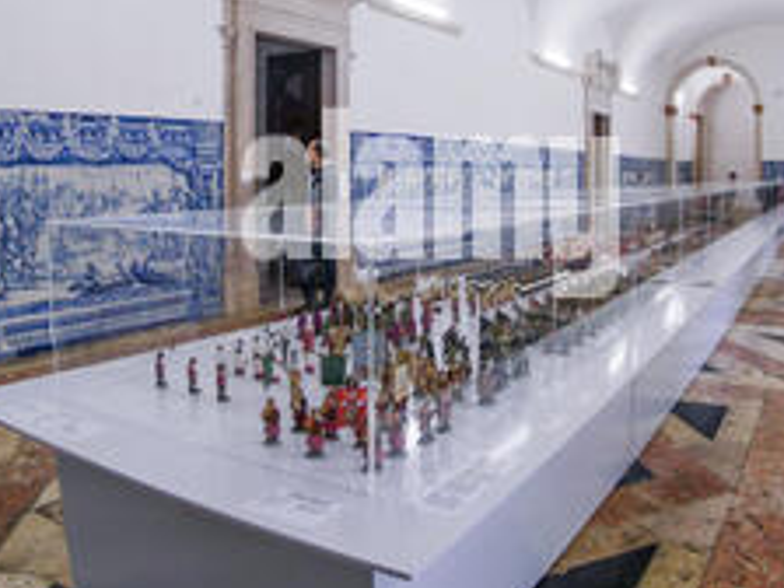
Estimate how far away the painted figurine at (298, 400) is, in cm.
196.1
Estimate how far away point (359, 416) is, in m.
1.808
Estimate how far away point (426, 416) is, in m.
1.893
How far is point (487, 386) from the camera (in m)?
2.189
